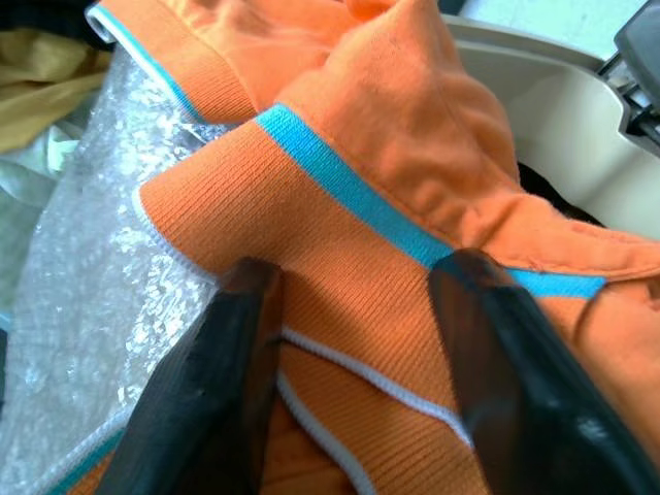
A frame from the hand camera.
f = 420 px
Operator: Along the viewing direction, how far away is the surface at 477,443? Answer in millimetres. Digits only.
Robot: 72
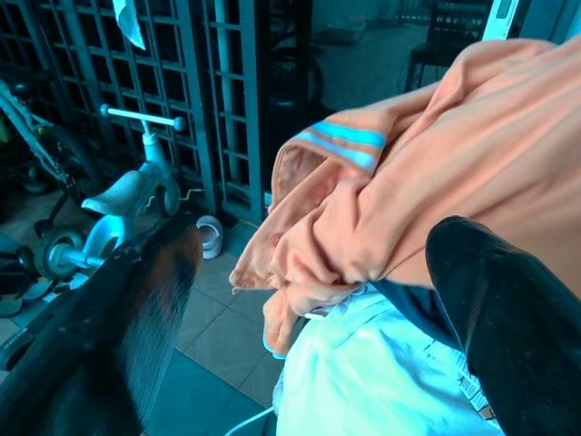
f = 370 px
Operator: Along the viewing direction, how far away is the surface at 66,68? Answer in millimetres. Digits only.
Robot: 1404
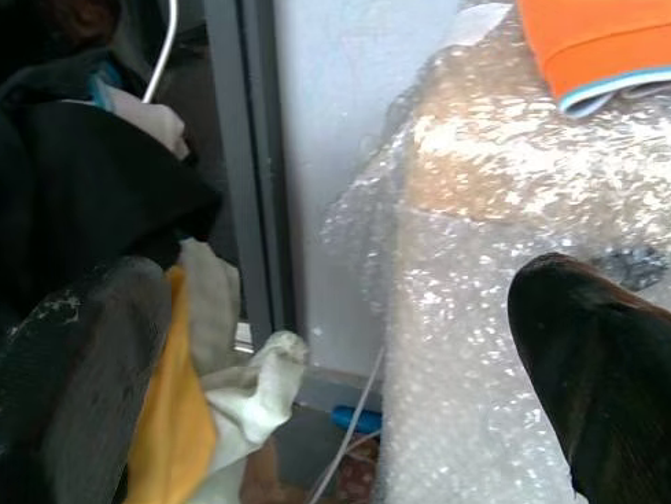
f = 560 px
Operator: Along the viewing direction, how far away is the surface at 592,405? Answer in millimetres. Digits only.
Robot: 78
